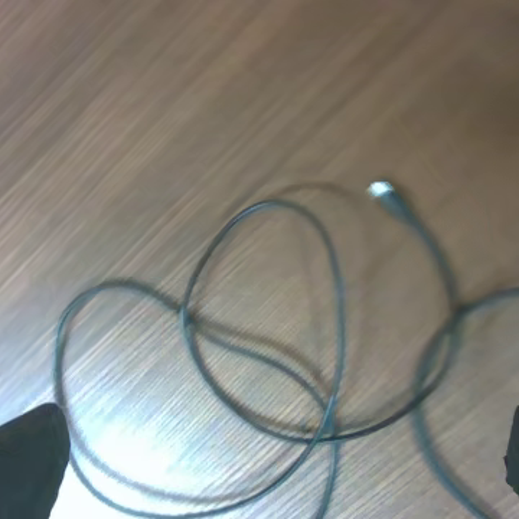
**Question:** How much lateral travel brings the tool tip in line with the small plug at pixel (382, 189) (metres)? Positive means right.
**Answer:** +0.049

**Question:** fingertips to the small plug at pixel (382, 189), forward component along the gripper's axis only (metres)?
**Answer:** 0.188

